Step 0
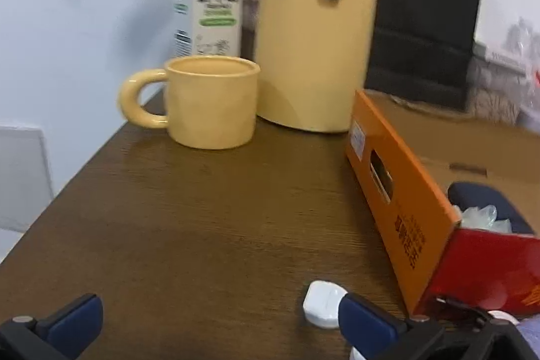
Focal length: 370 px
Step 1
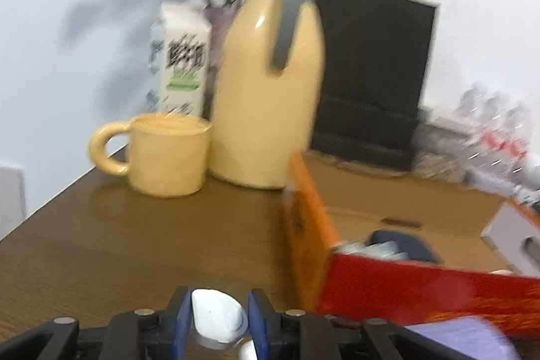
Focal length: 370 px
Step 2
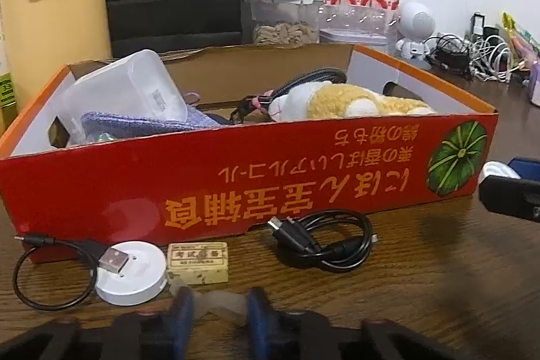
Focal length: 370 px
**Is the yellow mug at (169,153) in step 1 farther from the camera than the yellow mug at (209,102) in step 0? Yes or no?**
Yes.

